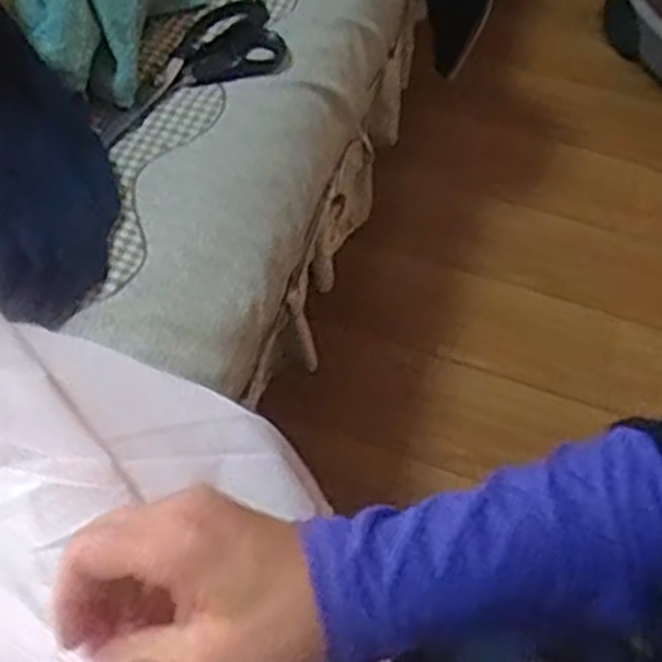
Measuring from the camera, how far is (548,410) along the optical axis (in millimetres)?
1139

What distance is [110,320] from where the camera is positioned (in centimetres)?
58.3

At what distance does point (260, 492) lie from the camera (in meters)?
0.528

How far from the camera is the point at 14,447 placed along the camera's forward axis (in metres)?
0.484

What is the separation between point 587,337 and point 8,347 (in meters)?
0.877

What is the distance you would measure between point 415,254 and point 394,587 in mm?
852

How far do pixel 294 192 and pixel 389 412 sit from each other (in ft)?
1.516

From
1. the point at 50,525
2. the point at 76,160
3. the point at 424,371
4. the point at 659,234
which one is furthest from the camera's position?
the point at 659,234

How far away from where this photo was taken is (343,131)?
2.569 feet

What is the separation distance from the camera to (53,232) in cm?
59.4

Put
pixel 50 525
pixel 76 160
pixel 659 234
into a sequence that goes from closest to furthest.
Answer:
pixel 50 525, pixel 76 160, pixel 659 234

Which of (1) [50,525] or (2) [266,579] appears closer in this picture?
(2) [266,579]

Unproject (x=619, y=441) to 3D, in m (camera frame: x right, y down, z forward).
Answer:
(0.133, 0.049, 0.439)

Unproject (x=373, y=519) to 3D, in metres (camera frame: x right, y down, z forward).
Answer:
(0.018, 0.082, 0.420)

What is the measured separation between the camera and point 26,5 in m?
0.598

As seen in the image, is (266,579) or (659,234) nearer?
(266,579)

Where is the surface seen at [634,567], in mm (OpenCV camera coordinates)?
(130, 99, 417)

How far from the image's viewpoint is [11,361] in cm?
48.9

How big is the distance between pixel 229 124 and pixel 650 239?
793mm

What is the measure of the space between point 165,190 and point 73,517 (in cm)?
25.5

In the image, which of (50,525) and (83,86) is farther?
(83,86)

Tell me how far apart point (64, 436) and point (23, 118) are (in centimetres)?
24.6

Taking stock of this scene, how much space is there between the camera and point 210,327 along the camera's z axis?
2.032 ft
